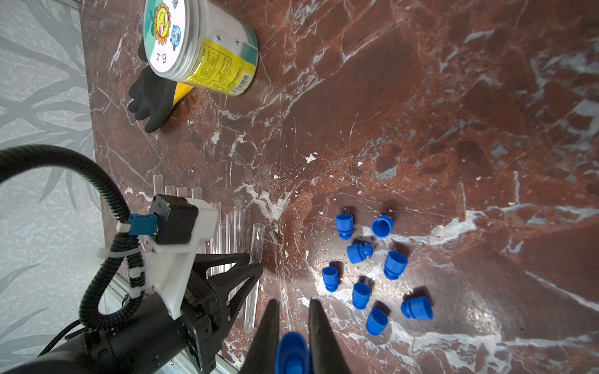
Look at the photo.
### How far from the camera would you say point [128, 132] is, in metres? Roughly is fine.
That's 0.46 metres.

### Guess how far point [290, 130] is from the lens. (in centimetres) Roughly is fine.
That's 23 centimetres.

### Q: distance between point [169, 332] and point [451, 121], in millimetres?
Just about 276 millimetres.

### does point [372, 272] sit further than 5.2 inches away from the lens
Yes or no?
Yes.

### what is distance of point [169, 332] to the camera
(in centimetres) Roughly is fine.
Approximately 18 centimetres.

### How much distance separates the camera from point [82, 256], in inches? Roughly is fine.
25 inches or so.

